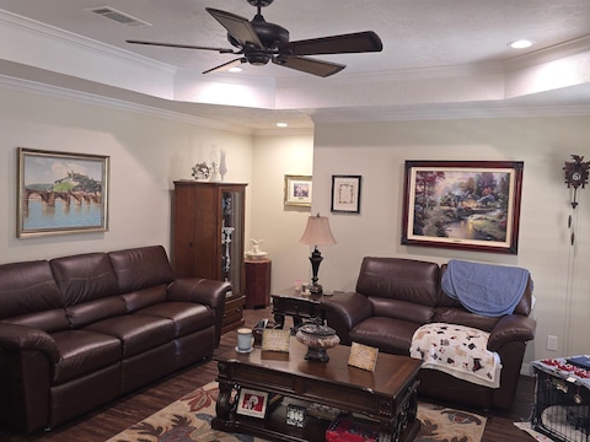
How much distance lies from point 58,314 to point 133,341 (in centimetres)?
64

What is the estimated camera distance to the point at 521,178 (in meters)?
4.73

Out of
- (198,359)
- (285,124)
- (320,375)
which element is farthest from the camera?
(285,124)

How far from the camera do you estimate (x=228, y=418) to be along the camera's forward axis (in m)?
3.46

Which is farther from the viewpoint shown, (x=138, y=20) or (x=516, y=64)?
(x=516, y=64)

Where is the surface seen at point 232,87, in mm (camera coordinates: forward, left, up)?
(5166, 624, 1341)

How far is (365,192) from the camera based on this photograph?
5492 millimetres

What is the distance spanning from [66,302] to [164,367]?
0.95 m

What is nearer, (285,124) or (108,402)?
(108,402)

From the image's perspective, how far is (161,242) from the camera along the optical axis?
5.72 m

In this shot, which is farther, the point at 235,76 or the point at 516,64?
the point at 235,76

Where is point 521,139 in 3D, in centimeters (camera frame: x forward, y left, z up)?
(476, -209, 75)

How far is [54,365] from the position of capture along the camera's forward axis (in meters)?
3.34

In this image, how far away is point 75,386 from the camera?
3.48 m

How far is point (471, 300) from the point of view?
14.9 ft

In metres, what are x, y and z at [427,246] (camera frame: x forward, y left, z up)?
(5.17, -1.32, -0.25)

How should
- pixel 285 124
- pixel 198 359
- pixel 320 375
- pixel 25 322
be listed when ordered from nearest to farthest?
pixel 320 375 < pixel 25 322 < pixel 198 359 < pixel 285 124

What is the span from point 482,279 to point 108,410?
326 centimetres

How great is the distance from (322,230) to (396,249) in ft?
3.09

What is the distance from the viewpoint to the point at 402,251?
5323 millimetres

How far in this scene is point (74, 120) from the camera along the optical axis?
4587 mm

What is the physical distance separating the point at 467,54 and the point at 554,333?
260 cm

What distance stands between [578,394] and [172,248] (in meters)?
4.16
